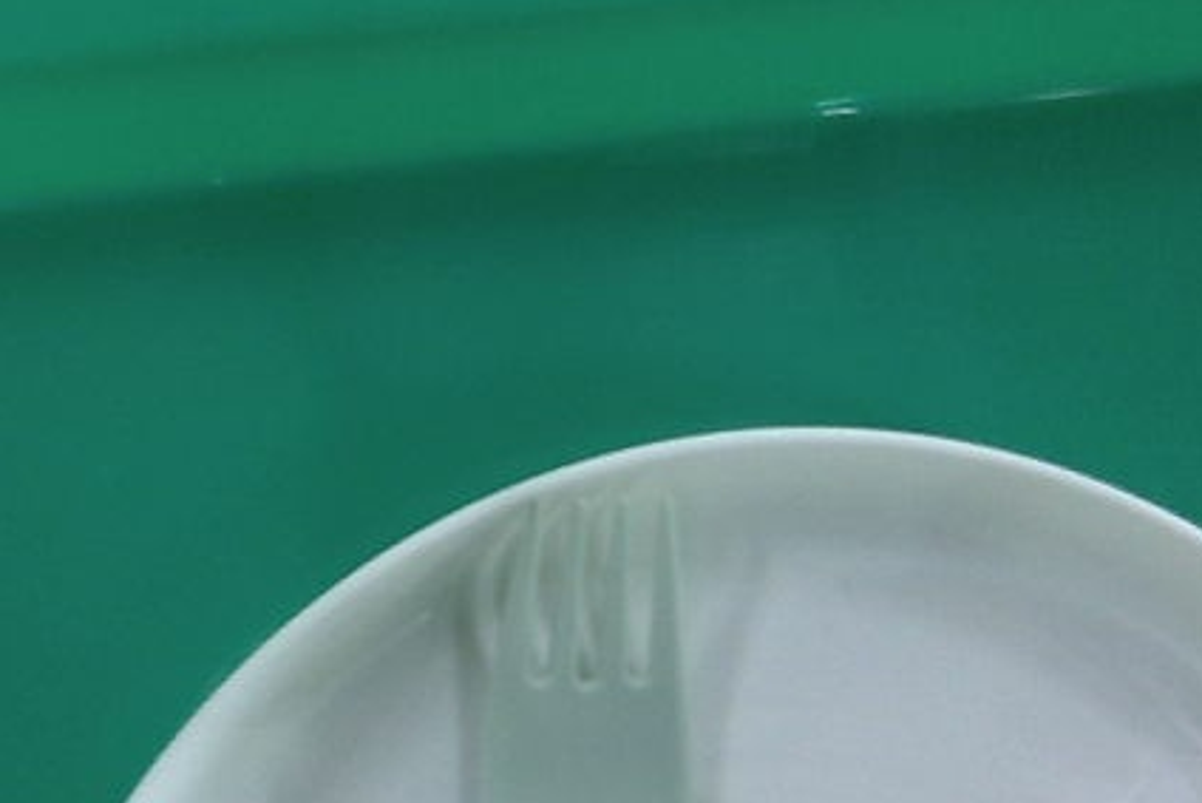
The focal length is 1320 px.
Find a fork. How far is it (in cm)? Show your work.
Pixel: (585, 761)
Edges: (466, 742), (684, 736)
Span in pixels = sqrt((684 - 466)^2 + (742 - 736)^2) = 218 px
Physical span ≈ 2.7 cm
Distance = focal length * physical span / span in pixels = 1320 * 2.7 / 218 = 16.3 cm
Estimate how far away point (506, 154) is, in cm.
17.3
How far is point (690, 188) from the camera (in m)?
0.18
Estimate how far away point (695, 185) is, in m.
0.18
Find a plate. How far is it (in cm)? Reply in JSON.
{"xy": [959, 705], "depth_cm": 16.5}
